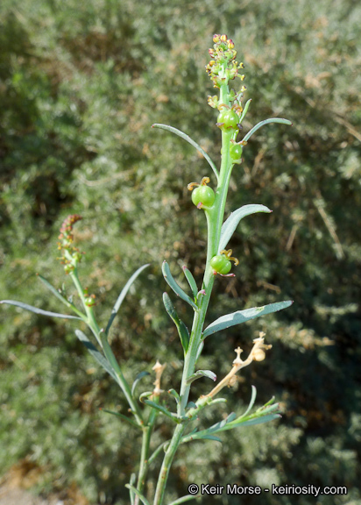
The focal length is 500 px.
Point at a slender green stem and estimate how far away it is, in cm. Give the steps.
Location: (145, 450)
Edges: (137, 504), (155, 396)
Apparent span = √((155 - 137)² + (504 - 396)²) = 109 px
Physical span ≈ 2.3 cm
Distance = focal length × physical span / apparent span = 500 × 2.3 / 109 = 10.6 cm
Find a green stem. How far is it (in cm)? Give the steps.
Location: (203, 305)
Edges: (161, 501), (228, 88)
Apparent span = √((228 - 161)² + (501 - 88)²) = 418 px
Physical span ≈ 7.1 cm
Distance = focal length × physical span / apparent span = 500 × 7.1 / 418 = 8.5 cm
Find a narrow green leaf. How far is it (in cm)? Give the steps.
Location: (244, 316)
Edges: (203, 331), (293, 302)
Apparent span = √((293 - 203)² + (331 - 302)²) = 95 px
Physical span ≈ 1.6 cm
Distance = focal length × physical span / apparent span = 500 × 1.6 / 95 = 8.4 cm
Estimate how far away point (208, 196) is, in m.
0.080
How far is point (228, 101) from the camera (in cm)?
8.4
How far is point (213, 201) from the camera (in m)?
0.082
